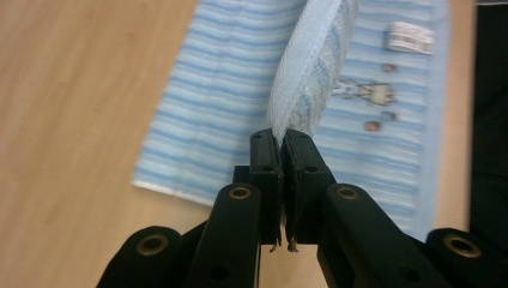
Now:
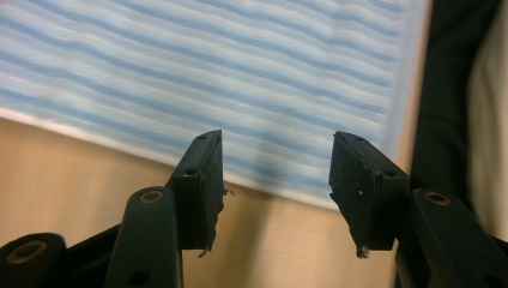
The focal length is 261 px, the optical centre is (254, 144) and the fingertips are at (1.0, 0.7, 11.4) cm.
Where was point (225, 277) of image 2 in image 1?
out of view
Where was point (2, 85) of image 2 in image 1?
[155, 170]
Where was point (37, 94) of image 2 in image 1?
[173, 174]
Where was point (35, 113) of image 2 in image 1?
[172, 187]
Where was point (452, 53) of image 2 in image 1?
[503, 116]
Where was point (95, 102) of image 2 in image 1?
[204, 177]
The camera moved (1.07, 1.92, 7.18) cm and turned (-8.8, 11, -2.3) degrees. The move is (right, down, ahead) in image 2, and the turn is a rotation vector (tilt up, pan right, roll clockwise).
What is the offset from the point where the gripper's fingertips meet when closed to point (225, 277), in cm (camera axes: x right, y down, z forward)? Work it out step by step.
Same point in image 1: out of view, so can't triangulate
Depth ≈ 15.6 cm
Right of the camera = (x − centre x) × depth ÷ focal length = (225 − 254) × 15.6 ÷ 261 = -1.7 cm
Down from the camera = (y − centre y) × depth ÷ focal length = (277 − 144) × 15.6 ÷ 261 = 7.9 cm
From the fingertips = (right, down, depth) − fingertips = (-1.7, 7.9, 15.6) − (1.0, 0.7, 11.4) = (-2.7, 7.2, 4.2) cm
Would closing now pinch that exact spot? no
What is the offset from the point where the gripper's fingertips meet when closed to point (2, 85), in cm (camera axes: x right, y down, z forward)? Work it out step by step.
Same point in image 1: (155, 170)
Lens distortion: small
With the camera's turn undone = (155, 170) rotated by (8.8, -11, 2.3) degrees = (92, 125)
Parallax in x = 92 − 2 = 90 px
Pixels from centre = 92 − 254 = -162 px
Depth = (focal length × move right − pixels from centre × move ahead) ÷ parallax = (261 × 1.07 − (-162) × 7.18) ÷ 90 = (279.27 − (-1163.16)) ÷ 90 = 1442.43 ÷ 90 = 16.0 cm
Right of the camera = (x − centre x) × depth ÷ focal length = (2 − 254) × 16.0 ÷ 261 = -15.4 cm
Down from the camera = (y − centre y) × depth ÷ focal length = (85 − 144) × 16.0 ÷ 261 = -3.6 cm
From the fingertips = (right, down, depth) − fingertips = (-15.4, -3.6, 16.0) − (1.0, 0.7, 11.4) = (-16.4, -4.3, 4.6) cm
Would closing now pinch that exact spot? no
